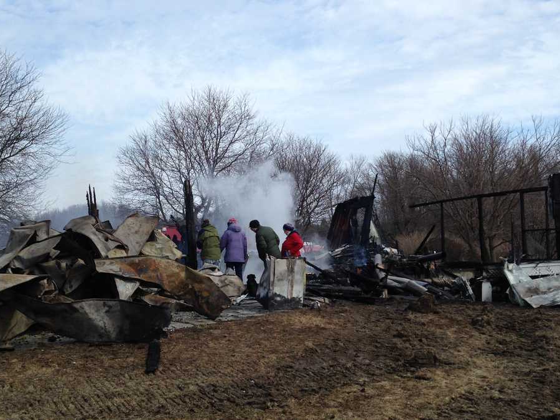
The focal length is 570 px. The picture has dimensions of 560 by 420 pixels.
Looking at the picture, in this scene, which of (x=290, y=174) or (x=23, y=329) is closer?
(x=23, y=329)

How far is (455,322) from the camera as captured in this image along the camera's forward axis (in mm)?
8378

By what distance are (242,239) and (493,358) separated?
21.6 feet

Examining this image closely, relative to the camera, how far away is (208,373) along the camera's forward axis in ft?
18.1

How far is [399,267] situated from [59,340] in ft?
27.6

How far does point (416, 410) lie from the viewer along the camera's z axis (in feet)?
14.1

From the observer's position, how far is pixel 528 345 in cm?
679

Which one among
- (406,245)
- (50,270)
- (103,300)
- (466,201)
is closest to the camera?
(103,300)

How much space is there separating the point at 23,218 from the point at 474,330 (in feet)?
57.9

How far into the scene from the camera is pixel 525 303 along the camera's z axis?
9963 millimetres

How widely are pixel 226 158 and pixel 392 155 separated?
16.2 metres

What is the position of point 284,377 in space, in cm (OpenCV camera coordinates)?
(4, 158, 539)

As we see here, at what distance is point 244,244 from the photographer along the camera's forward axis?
39.0 ft

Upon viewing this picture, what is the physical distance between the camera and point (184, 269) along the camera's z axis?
304 inches

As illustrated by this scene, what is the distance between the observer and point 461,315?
29.7ft

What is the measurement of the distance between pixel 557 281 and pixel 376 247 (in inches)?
290

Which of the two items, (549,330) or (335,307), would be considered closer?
(549,330)

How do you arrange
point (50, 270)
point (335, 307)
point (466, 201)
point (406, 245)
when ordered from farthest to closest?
point (406, 245) > point (466, 201) > point (335, 307) > point (50, 270)

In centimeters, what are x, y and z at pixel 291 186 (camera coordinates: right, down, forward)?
(58, -122, 2946)

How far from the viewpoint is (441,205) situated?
13101 mm

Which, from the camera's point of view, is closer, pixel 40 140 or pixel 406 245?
pixel 40 140

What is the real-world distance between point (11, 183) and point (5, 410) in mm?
17488

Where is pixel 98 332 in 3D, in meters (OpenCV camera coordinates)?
(-2.07, 1.39, 6.43)
